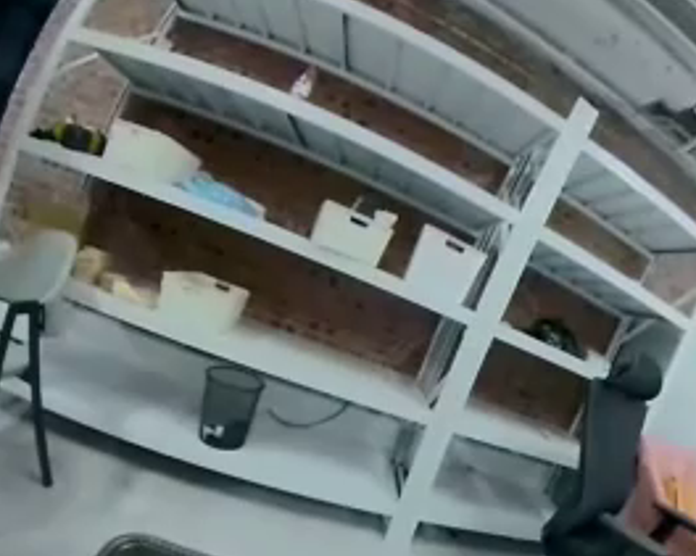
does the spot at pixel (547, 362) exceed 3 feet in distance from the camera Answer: Yes
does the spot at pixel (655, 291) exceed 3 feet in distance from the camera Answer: Yes
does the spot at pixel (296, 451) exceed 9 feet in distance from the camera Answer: No
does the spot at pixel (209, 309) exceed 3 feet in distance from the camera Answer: Yes
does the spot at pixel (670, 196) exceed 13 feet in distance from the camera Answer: No
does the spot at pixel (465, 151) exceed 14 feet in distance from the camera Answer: No
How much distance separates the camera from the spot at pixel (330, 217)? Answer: 4.7 feet
